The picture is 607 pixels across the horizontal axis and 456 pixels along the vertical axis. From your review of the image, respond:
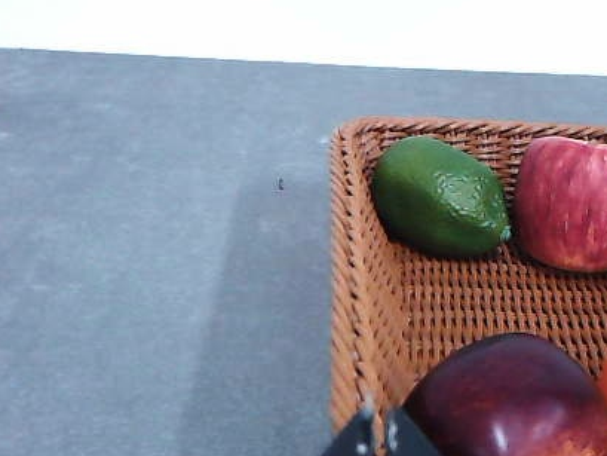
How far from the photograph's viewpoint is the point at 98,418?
0.28 meters

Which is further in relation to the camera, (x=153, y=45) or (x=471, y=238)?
(x=153, y=45)

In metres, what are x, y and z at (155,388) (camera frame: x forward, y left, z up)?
(0.297, 0.063, -0.069)

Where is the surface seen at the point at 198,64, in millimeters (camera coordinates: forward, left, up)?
(701, 103, 162)

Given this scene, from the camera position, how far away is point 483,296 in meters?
0.34

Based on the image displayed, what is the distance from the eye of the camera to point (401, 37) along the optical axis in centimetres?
69.8

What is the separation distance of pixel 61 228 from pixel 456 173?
0.758ft

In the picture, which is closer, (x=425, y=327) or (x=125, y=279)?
(x=425, y=327)

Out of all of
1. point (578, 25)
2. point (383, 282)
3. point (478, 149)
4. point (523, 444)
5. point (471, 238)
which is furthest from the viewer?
point (578, 25)

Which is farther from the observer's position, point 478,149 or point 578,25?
point 578,25

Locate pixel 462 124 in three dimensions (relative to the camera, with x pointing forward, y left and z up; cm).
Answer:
(40.0, -9.5, 6.2)

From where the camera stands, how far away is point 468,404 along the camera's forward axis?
0.642ft

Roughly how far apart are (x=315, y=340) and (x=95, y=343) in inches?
3.95

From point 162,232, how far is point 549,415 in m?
0.28

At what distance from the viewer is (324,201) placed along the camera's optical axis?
1.467ft

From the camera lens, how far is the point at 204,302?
0.35m

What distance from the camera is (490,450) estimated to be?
18.7 centimetres

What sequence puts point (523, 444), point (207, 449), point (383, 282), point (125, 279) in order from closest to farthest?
point (523, 444)
point (207, 449)
point (383, 282)
point (125, 279)

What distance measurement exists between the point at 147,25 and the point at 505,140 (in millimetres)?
431

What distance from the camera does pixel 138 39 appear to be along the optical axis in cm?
70.9

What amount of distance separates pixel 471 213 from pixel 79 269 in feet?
0.69

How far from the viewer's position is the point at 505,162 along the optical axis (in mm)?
401

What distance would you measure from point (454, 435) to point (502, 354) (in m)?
0.03
